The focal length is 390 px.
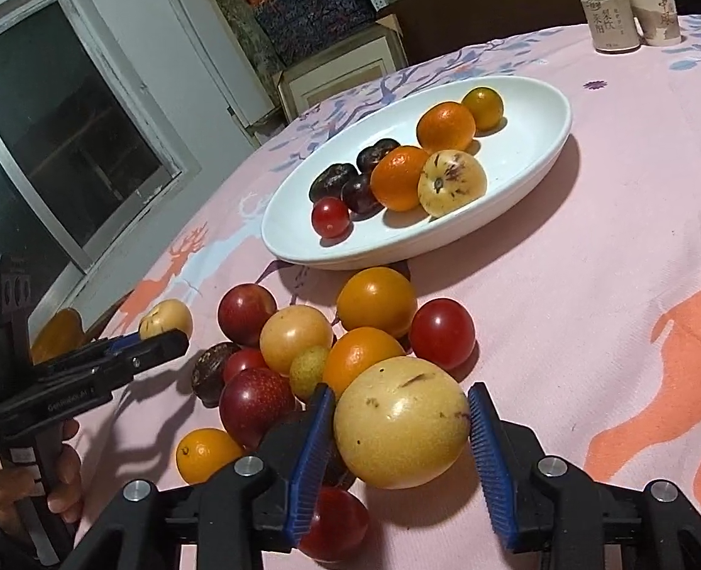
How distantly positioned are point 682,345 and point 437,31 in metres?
1.427

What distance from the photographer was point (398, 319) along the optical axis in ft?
0.581

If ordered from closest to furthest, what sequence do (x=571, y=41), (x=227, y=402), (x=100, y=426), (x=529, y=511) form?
(x=529, y=511) → (x=227, y=402) → (x=100, y=426) → (x=571, y=41)

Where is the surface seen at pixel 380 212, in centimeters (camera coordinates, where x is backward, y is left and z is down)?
(-28.1, -2.1, -5.3)

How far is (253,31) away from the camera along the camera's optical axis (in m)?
1.524

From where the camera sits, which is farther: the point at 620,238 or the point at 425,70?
the point at 425,70

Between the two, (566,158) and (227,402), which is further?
(566,158)

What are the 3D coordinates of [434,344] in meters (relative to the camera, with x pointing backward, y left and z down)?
(-0.153, -0.033, 0.024)

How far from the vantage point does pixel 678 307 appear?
11.3 cm

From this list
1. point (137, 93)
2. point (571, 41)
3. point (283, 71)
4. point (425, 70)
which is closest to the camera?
point (571, 41)

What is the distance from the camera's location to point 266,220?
0.313 m

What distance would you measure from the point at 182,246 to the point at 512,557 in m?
0.509

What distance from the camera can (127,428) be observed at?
0.879 feet

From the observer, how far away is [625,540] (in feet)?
0.171

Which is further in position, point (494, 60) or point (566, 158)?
point (494, 60)

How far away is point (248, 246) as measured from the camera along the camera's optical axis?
0.383 metres

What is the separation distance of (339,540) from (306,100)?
1716 millimetres

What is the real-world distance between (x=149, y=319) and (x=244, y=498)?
211 mm

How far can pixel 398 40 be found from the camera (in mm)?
1225

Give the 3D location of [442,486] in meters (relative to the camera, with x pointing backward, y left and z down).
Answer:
(-0.125, -0.032, 0.073)

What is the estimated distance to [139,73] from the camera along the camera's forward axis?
3.929ft

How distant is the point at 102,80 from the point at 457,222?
1650mm

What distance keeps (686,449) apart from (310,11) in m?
1.845
